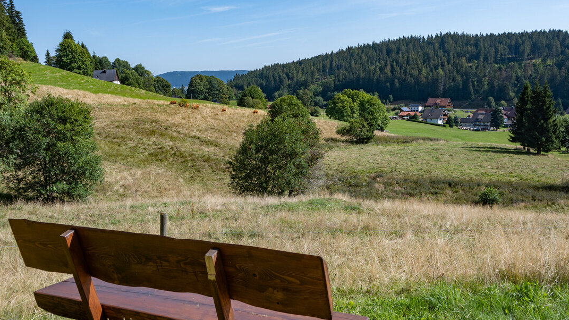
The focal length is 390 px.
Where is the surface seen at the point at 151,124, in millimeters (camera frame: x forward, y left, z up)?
(41791, 14682, 3901)

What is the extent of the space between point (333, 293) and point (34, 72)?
2764 inches

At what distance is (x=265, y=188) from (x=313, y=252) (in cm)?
1458

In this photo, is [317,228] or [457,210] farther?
[457,210]

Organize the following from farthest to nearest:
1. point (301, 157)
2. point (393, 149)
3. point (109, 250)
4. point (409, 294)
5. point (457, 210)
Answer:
point (393, 149), point (301, 157), point (457, 210), point (409, 294), point (109, 250)

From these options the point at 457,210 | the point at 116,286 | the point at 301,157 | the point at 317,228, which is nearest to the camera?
the point at 116,286

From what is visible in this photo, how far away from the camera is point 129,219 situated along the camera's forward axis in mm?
11745

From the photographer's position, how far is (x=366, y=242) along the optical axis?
7512mm

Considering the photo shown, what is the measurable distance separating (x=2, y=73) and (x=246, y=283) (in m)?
35.1

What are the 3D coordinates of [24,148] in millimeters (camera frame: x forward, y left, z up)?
(18480, 12758, 591)

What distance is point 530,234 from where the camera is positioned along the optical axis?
7508 millimetres

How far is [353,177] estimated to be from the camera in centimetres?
3408

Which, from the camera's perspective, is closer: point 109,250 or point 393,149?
point 109,250

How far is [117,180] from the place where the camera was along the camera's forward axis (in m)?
26.1

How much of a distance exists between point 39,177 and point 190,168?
13.4 metres

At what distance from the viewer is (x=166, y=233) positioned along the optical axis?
7.90 meters

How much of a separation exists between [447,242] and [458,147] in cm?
5761

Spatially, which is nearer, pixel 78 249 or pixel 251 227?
pixel 78 249

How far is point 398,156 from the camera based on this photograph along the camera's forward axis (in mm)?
48617

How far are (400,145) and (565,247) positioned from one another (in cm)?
5641

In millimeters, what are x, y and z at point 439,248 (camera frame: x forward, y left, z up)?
(6089, -2366, -1346)

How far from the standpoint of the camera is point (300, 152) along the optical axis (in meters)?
21.0

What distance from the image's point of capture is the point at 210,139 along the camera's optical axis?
4159cm
